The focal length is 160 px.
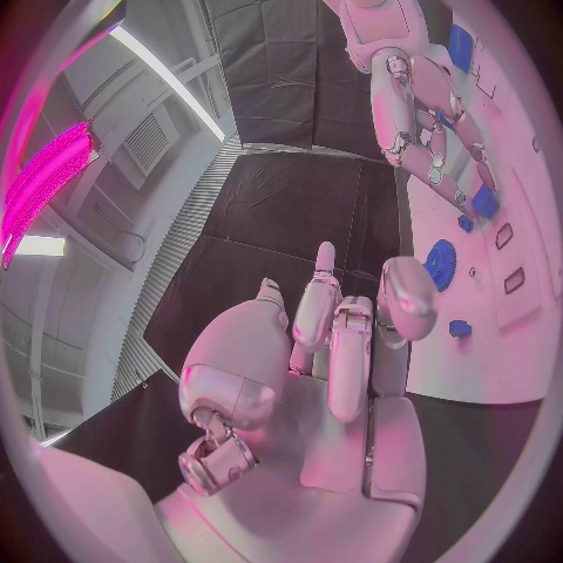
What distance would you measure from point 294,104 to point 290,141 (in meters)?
0.252

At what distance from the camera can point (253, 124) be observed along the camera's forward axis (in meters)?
1.045

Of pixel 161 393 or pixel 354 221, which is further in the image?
pixel 354 221

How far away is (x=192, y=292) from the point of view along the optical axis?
0.882 meters

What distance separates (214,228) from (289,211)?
536 mm

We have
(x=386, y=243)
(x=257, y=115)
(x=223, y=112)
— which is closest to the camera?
(x=386, y=243)

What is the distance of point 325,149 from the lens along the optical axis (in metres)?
1.070

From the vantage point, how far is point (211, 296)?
85.0 cm

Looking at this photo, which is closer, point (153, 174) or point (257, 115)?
point (257, 115)

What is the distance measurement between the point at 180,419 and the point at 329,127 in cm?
169.1

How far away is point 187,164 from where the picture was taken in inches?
60.79

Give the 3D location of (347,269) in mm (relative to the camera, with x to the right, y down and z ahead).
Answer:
(324, -53, 761)

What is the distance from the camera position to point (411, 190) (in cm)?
29.4

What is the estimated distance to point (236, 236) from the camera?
37.78 inches

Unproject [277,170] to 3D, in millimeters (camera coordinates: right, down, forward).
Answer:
(-47, -665, 1066)

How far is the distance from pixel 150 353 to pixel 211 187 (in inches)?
47.33

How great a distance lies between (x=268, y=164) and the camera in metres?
1.110

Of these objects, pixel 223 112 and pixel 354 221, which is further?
pixel 223 112

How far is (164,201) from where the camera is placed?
4.626 ft

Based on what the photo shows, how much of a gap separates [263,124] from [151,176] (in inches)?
62.65

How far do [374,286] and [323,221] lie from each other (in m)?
0.407

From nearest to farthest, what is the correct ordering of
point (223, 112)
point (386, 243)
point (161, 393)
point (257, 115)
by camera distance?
point (161, 393) < point (386, 243) < point (257, 115) < point (223, 112)

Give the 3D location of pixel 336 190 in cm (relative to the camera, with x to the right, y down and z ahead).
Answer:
(33.6, -47.2, 92.0)
